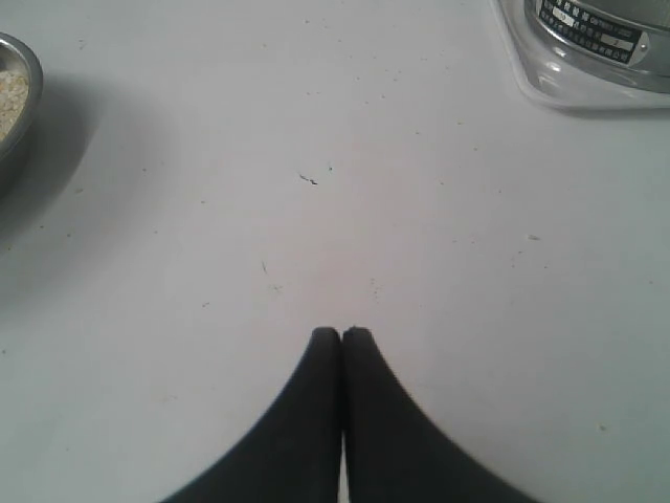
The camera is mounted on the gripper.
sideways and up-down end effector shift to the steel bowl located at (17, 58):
Left 21.9cm and up 5.6cm.
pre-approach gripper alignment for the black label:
Right 18.3cm and up 6.7cm.
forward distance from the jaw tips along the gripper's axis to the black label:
26.5cm.
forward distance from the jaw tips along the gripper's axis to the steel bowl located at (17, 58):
27.5cm.
